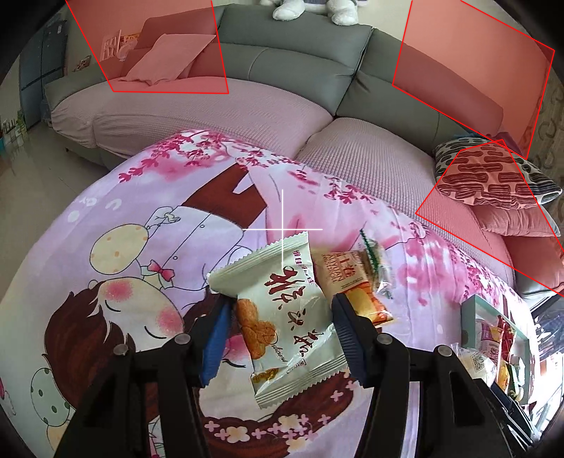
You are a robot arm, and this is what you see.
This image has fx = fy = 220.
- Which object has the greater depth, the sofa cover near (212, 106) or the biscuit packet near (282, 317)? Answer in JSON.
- {"result": "sofa cover"}
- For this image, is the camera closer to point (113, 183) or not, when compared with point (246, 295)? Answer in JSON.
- {"result": false}
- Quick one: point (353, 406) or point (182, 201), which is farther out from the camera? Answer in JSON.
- {"result": "point (182, 201)"}
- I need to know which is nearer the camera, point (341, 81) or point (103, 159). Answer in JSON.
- {"result": "point (103, 159)"}
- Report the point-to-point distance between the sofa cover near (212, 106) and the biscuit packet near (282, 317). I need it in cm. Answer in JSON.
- {"result_cm": 59}
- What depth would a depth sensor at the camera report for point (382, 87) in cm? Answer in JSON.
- {"result_cm": 65}
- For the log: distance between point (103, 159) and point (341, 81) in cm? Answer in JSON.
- {"result_cm": 100}
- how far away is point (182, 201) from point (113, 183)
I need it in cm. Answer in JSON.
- {"result_cm": 11}
